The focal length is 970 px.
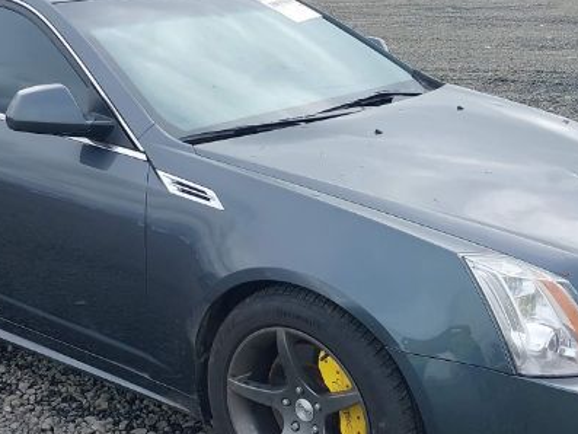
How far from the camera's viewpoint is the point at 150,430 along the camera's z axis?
3.60 metres

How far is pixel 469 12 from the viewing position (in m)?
23.2

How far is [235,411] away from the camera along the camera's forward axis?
121 inches

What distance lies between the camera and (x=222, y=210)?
117 inches

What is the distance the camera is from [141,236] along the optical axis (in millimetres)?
3160

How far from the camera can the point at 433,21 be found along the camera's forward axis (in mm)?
21062

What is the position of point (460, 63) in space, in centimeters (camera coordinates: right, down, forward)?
(236, -211, 1352)

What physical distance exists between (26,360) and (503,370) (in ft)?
7.90

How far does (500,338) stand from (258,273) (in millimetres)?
728

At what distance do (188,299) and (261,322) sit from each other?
304 millimetres

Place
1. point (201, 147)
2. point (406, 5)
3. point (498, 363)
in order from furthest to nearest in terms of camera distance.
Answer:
point (406, 5) → point (201, 147) → point (498, 363)

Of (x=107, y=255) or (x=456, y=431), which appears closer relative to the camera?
(x=456, y=431)

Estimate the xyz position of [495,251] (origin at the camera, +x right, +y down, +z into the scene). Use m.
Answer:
(0.55, 0.09, 2.62)

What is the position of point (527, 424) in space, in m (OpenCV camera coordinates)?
(0.62, 0.54, 2.52)

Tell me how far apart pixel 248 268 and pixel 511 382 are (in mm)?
826

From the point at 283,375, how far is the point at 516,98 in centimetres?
803

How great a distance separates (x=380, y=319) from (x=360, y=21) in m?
19.7

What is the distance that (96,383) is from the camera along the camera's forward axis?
13.1 feet

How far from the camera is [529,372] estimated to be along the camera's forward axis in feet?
8.23

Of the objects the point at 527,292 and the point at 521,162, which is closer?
the point at 527,292

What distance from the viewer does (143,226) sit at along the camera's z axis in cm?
315

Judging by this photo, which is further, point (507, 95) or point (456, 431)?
point (507, 95)

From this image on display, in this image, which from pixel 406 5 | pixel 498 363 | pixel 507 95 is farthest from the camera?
pixel 406 5
